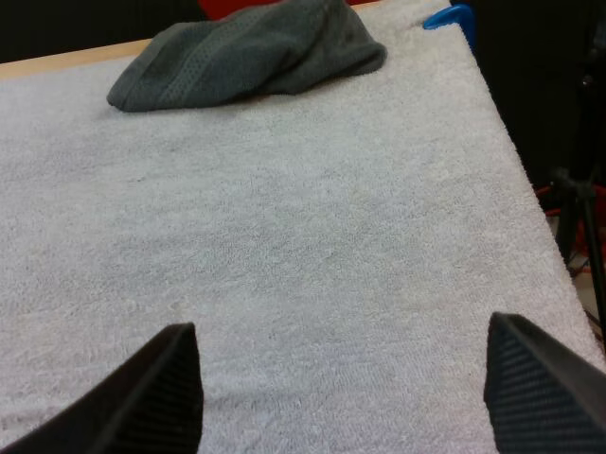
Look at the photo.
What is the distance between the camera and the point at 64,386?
38.2 centimeters.
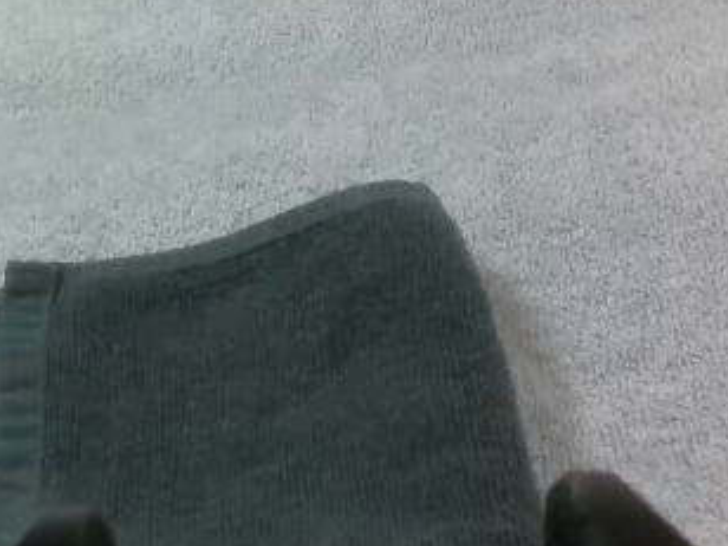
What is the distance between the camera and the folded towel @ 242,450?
33.3 centimeters.
